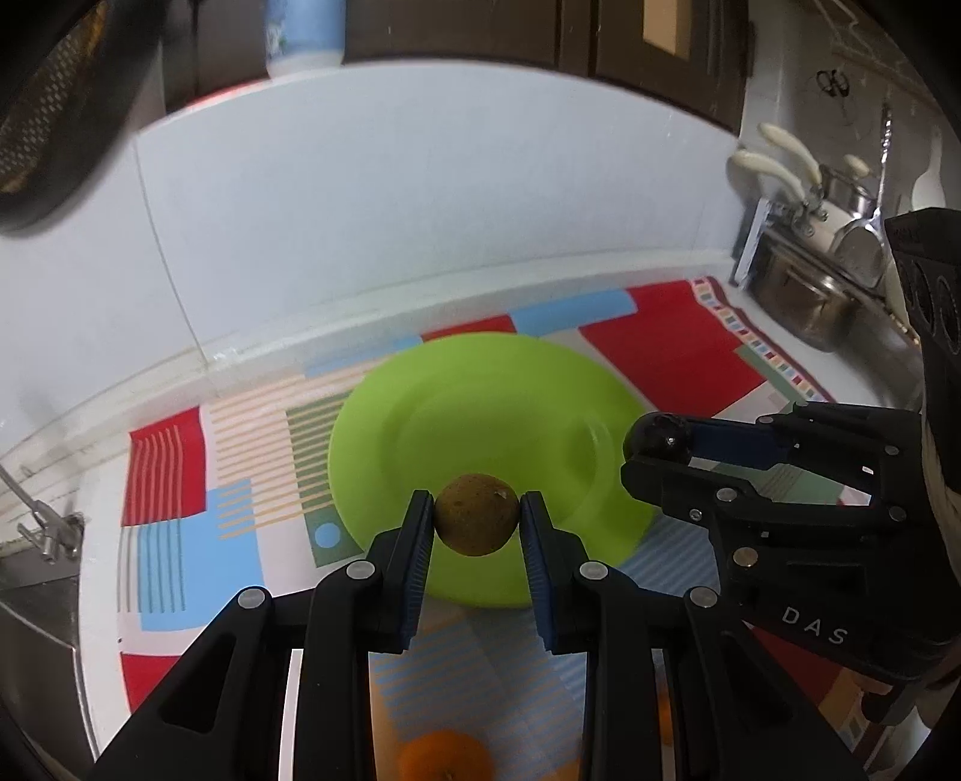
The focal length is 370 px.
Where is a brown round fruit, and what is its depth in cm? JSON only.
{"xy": [475, 510], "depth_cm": 10.4}
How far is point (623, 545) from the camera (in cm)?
18.2
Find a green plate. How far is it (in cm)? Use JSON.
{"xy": [522, 410], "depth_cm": 26.8}
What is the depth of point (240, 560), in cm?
18.2
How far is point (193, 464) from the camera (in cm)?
22.4
